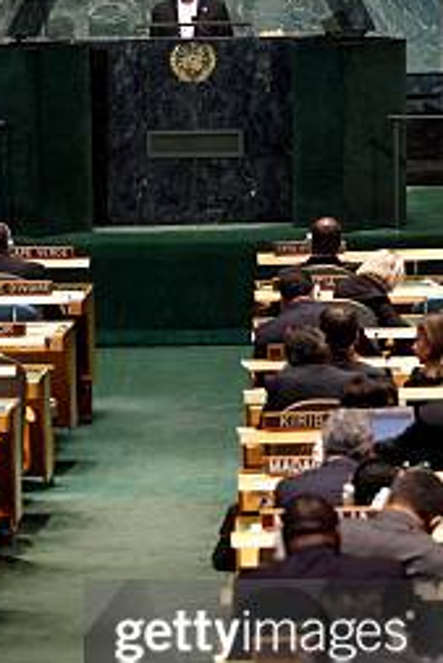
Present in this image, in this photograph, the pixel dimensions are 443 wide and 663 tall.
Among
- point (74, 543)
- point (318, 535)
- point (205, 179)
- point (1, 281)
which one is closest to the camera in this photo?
point (318, 535)

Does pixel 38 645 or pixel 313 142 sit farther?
pixel 313 142

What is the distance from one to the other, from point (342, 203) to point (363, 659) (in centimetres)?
1135

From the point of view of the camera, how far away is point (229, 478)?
1517 cm

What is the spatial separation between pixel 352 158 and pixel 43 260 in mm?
2236

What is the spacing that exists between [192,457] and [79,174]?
400 centimetres

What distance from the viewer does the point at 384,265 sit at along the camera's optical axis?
15.7m

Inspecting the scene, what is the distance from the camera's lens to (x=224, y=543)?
41.0 feet

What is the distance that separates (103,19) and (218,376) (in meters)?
3.56

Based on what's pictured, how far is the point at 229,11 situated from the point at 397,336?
19.0 feet

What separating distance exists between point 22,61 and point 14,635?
746 cm

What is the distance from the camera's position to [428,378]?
13143mm

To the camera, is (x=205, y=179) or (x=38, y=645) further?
(x=205, y=179)

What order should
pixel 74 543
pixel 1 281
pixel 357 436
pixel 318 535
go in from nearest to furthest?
pixel 318 535
pixel 357 436
pixel 74 543
pixel 1 281

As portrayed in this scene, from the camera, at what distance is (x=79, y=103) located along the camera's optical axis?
758 inches

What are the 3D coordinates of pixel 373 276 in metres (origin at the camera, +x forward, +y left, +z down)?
(15.57, -0.74, -0.27)

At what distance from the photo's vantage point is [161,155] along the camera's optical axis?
19521mm

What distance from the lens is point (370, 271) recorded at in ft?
51.3

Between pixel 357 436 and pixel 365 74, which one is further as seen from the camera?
pixel 365 74

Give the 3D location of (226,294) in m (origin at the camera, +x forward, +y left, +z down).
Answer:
(19.20, -0.03, -0.22)

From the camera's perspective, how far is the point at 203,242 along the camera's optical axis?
19044 mm

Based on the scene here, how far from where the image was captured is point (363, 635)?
8.58 metres

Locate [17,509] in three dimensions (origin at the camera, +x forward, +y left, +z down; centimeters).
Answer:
(1409, 90, 78)
